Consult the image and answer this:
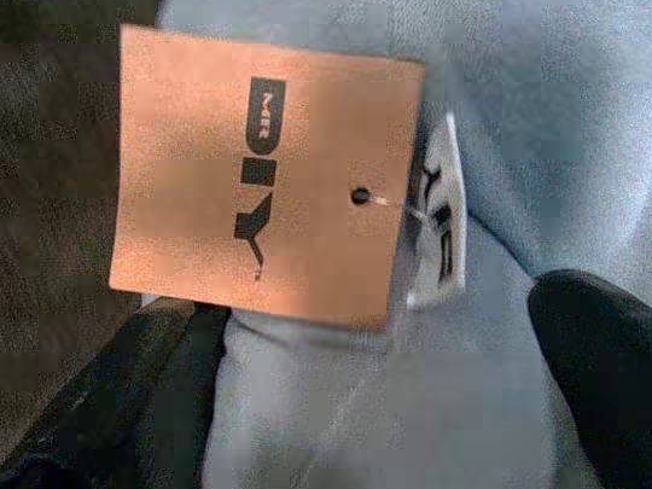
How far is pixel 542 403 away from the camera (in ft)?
0.273

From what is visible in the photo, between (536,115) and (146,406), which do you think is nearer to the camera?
(146,406)

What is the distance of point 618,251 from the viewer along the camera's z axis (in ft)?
0.307

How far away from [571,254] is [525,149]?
2.3 centimetres

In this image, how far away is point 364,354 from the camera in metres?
0.087

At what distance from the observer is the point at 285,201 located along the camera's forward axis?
0.265ft

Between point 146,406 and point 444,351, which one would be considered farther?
point 444,351

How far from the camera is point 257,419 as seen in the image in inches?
3.26

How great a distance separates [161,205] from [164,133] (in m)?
0.012

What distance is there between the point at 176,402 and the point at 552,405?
0.206 feet

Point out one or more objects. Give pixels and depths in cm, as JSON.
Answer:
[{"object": "orange tag", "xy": [263, 172], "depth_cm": 8.1}]

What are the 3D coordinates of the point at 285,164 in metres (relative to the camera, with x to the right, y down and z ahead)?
(-0.006, -0.013, 0.080)

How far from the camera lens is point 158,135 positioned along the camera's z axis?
0.268 ft

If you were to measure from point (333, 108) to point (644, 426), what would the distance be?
2.56 inches

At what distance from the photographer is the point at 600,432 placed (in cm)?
7.4

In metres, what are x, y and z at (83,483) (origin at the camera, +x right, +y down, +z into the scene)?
(-0.028, 0.028, 0.057)

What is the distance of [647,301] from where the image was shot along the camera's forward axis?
9.3cm
